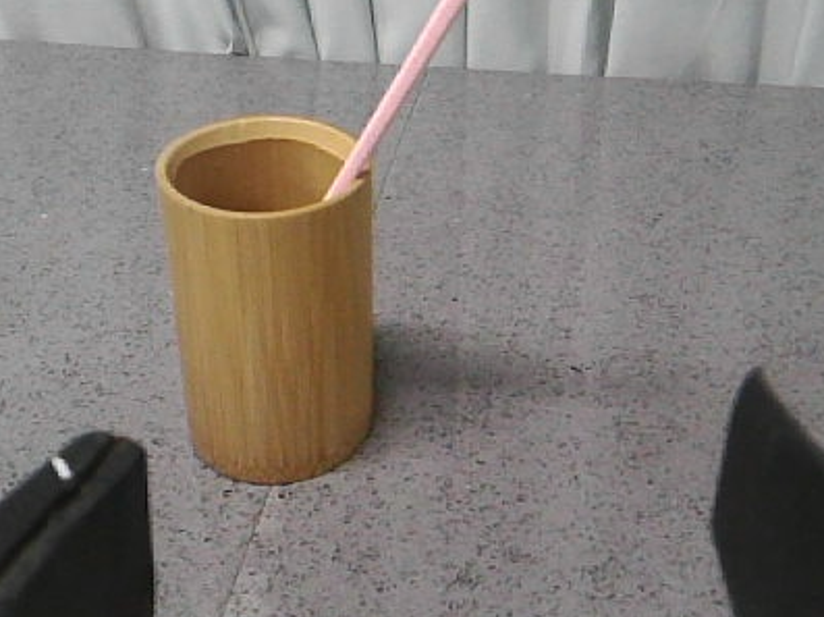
side offset the bamboo cylinder @ (268, 258) - 5.4 centimetres left
range to the bamboo cylinder @ (268, 258) - 36.4 centimetres
